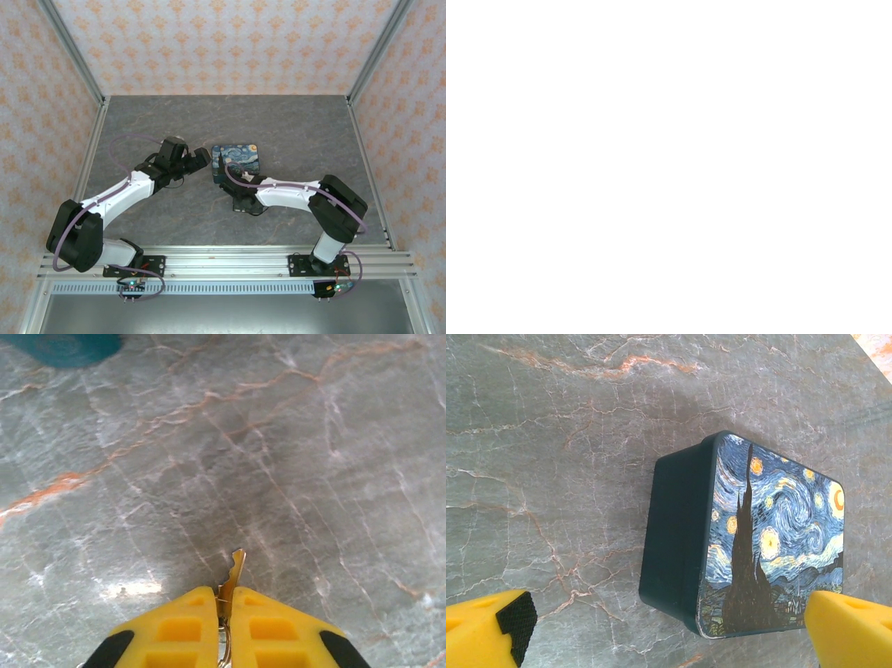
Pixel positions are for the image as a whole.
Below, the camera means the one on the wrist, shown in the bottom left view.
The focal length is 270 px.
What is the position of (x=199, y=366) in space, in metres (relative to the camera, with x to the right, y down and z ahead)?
(-0.008, -0.040, 0.082)

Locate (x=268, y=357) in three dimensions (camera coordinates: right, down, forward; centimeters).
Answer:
(1.3, -4.2, 8.1)

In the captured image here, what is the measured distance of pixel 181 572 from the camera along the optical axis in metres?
0.09

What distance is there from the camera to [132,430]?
0.09 meters

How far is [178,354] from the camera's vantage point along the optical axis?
0.268ft

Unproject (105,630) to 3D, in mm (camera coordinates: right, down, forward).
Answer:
(-44, 49, 100)

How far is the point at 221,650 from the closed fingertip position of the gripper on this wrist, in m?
0.02

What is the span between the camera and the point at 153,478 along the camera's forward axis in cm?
8.9

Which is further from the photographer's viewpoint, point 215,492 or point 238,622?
point 215,492

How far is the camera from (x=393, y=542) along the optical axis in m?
0.09

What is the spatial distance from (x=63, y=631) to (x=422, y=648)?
13.0 centimetres

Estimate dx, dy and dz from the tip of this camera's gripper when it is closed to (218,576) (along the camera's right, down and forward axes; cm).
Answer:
(-0.3, -0.8, 0.0)

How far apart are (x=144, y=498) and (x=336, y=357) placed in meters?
0.07

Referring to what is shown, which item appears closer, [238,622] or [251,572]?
[238,622]

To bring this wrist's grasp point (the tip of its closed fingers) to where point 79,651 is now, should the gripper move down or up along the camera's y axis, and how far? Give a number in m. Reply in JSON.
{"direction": "down", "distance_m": 0.023}

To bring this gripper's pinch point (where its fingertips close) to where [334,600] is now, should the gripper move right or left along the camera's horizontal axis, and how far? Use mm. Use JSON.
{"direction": "right", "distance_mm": 37}

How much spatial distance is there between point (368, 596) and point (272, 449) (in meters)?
0.06

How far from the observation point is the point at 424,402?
0.08 metres

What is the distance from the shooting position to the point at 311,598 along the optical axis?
0.307ft

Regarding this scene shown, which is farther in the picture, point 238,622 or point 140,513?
point 140,513

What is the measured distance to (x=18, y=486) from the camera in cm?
9.1

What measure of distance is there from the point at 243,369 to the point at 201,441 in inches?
0.98

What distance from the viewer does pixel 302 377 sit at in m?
0.08

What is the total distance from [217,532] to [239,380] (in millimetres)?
48

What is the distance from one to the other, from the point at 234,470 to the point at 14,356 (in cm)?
7.7
